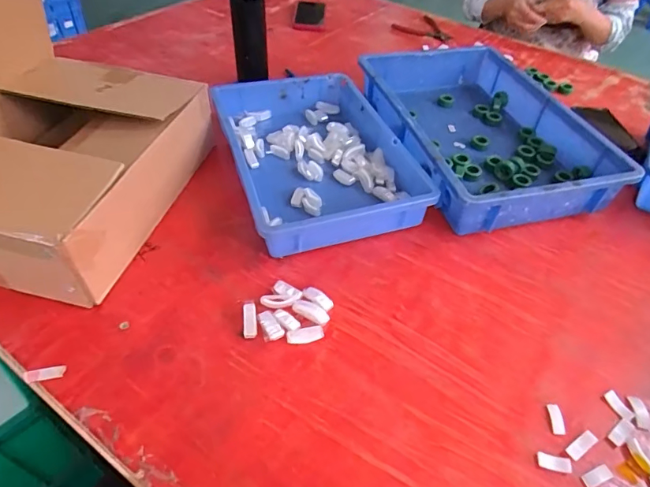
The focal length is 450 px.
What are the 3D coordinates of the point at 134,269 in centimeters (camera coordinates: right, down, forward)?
(-23.2, 3.1, 55.4)

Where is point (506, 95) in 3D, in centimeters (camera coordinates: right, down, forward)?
(35.1, -28.7, 85.7)

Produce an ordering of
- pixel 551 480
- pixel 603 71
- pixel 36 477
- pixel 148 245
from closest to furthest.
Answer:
pixel 551 480
pixel 148 245
pixel 36 477
pixel 603 71

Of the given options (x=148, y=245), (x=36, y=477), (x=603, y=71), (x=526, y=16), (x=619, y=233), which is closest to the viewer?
(x=148, y=245)

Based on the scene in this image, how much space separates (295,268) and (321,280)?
0.122 ft

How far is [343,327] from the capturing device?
19.97 inches

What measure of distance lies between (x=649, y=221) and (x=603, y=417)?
0.38 metres

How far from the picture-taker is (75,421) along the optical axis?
429mm

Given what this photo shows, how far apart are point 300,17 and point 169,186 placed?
2.508 feet

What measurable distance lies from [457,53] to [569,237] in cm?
46.8

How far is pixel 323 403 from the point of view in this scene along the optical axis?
448mm

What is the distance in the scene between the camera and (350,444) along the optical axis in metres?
0.42

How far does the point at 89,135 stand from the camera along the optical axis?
0.60 m

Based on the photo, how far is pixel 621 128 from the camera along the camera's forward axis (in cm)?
87.3

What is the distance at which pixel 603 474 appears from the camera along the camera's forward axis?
1.323 feet

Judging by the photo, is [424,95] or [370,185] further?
[424,95]

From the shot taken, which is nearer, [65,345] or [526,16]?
[65,345]

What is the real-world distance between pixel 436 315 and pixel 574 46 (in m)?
1.18

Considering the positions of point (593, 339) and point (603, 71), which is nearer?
point (593, 339)

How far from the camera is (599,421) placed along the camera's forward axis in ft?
1.44

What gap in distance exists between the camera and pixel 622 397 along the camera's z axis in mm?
459

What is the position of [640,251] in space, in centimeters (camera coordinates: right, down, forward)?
(44.8, 1.2, 62.1)
